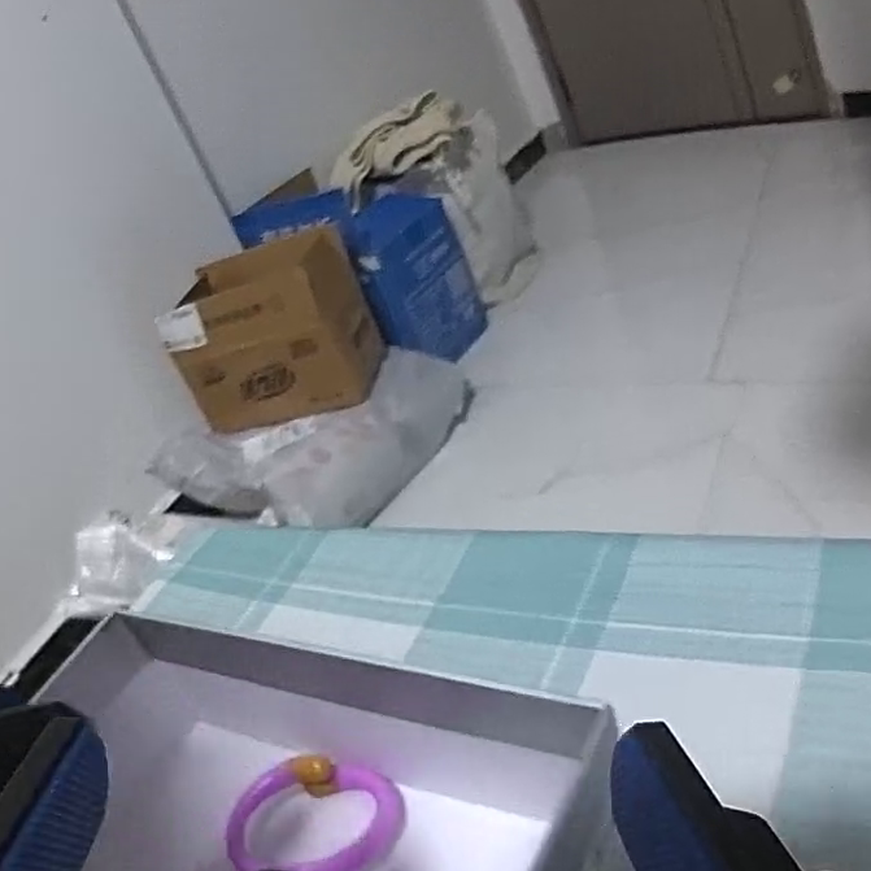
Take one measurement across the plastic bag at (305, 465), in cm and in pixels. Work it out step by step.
Physical size ~ 42.3 cm
Edge pixels: (206, 504), (466, 403)
Size in the image = sqrt((466 - 206)**2 + (504 - 403)**2) = 279 px
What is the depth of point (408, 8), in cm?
171.4
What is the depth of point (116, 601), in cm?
108.7
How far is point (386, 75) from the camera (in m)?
1.66
